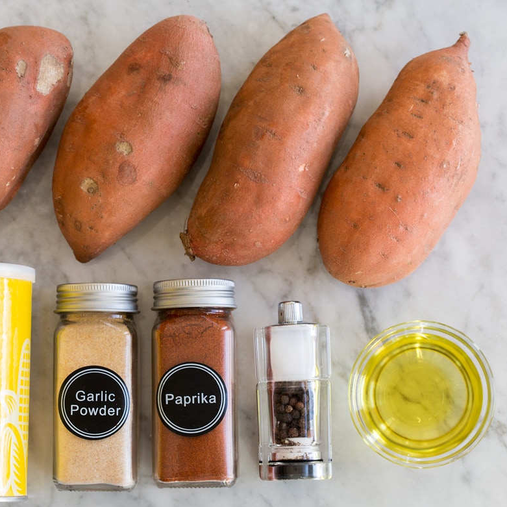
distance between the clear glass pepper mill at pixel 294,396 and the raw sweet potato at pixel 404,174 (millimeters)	127
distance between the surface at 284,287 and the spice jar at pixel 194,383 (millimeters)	82
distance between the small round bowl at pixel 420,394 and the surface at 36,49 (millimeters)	272
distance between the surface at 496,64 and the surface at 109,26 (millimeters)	219
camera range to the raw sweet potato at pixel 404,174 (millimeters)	514
